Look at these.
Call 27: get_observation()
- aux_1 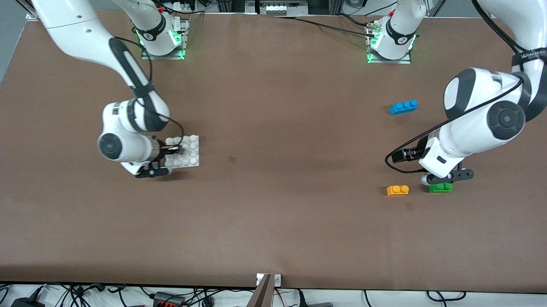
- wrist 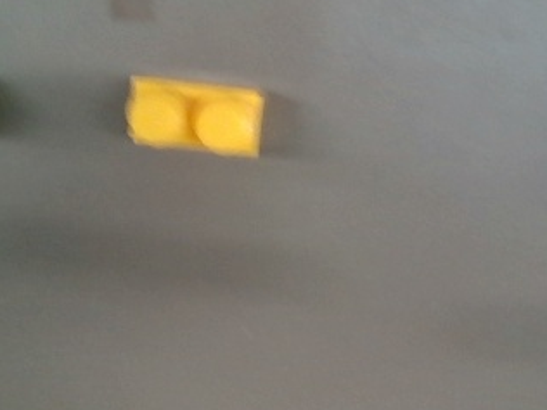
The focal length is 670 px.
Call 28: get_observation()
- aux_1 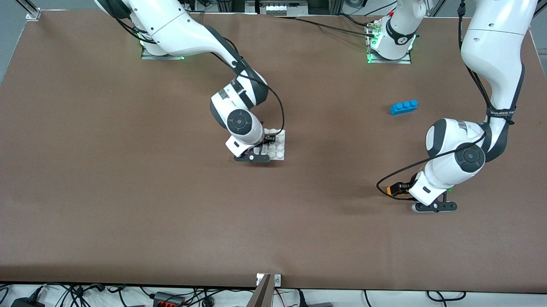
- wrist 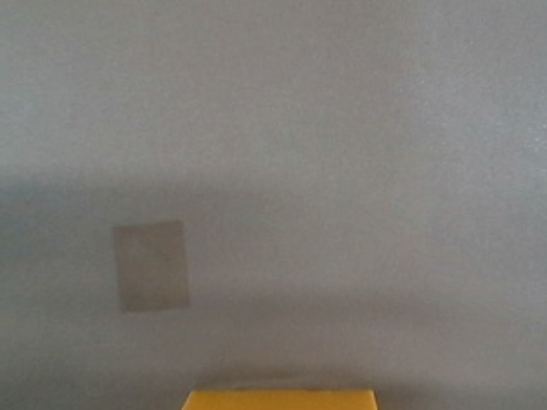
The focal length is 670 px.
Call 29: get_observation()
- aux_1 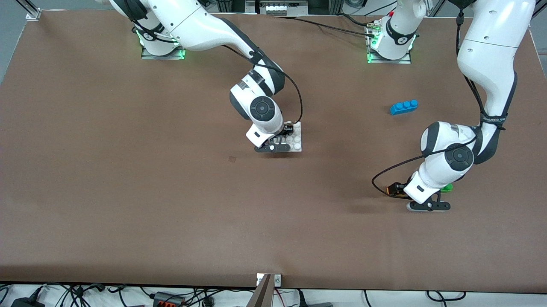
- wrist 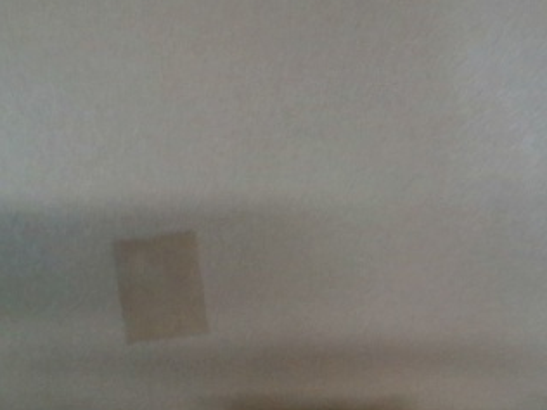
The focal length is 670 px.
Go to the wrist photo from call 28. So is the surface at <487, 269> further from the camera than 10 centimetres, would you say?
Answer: Yep.
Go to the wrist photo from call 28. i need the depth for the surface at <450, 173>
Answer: 22.6 centimetres.
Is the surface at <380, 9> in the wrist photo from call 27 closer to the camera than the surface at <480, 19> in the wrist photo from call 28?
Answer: Nope.
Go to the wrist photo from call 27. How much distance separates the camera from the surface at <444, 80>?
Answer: 36.6 centimetres.
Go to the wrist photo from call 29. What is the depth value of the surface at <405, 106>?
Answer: 18.8 centimetres.
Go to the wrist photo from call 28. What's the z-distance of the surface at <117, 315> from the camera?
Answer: 23.3 centimetres.
